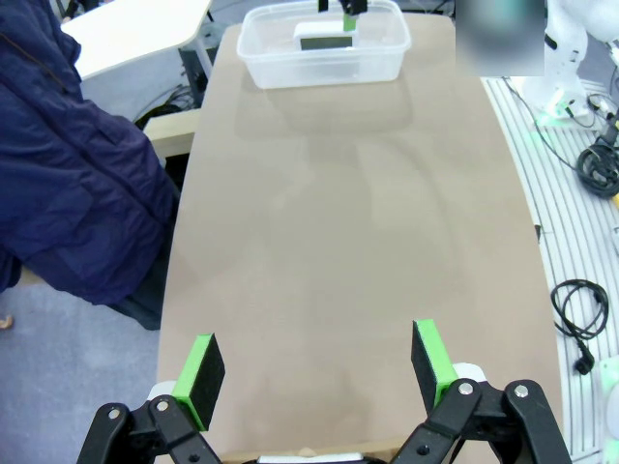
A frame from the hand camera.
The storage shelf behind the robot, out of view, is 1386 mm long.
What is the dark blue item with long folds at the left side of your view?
It looks like a dark blue jacket worn by a person.
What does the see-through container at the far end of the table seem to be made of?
It seems to be made of clear plastic.
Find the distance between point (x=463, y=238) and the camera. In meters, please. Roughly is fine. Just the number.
0.51
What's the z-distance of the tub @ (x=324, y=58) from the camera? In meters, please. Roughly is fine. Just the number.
0.57
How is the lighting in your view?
Bright and fairly even
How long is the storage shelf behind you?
1386 mm
